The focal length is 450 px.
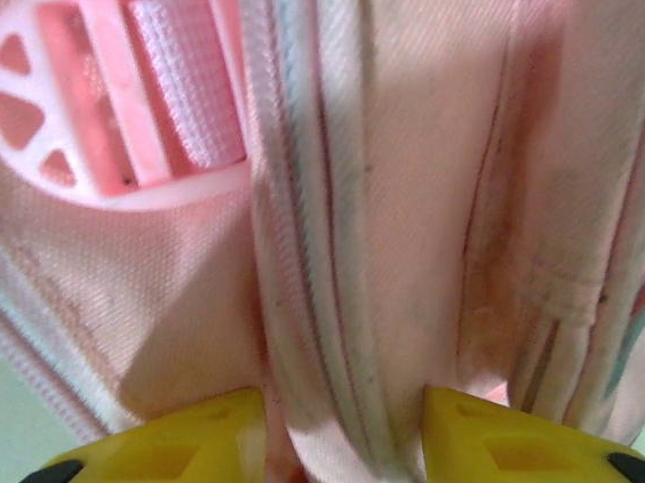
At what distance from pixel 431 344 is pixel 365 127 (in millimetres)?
48

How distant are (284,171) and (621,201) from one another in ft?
0.172

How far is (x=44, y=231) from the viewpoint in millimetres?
62

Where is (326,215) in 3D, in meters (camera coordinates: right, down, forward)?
(0.001, -0.004, 0.065)

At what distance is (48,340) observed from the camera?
0.067 meters

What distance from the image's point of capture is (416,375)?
8.8cm

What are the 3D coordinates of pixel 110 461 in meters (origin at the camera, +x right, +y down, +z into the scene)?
(-0.030, 0.032, 0.065)

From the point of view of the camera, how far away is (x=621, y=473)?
0.190 ft

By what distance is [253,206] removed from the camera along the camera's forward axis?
0.220 feet

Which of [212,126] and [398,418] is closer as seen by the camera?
[212,126]

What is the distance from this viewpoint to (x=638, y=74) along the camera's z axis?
0.200ft

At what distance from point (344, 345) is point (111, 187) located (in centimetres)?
4.3

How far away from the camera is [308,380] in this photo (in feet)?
0.269

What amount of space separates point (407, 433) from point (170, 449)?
0.047 metres

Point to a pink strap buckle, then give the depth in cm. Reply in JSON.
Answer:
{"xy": [106, 96], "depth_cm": 5.7}

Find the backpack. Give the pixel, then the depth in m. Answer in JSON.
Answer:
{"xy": [427, 199], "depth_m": 0.072}

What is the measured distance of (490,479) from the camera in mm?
58

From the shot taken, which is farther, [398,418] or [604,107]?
[398,418]
